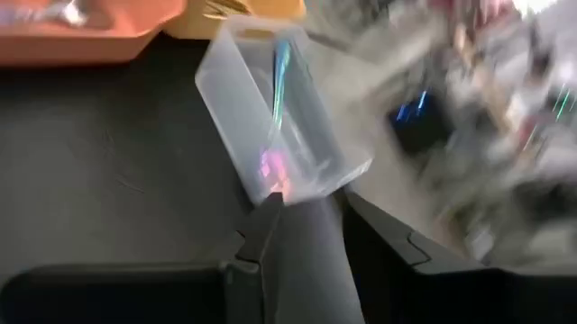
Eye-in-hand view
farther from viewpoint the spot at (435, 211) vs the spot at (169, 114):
The spot at (435, 211)
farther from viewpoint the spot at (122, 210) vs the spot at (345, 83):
The spot at (345, 83)
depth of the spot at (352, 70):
2.69m
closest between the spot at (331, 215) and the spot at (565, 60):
The spot at (331, 215)
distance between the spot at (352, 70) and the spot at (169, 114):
2.63m
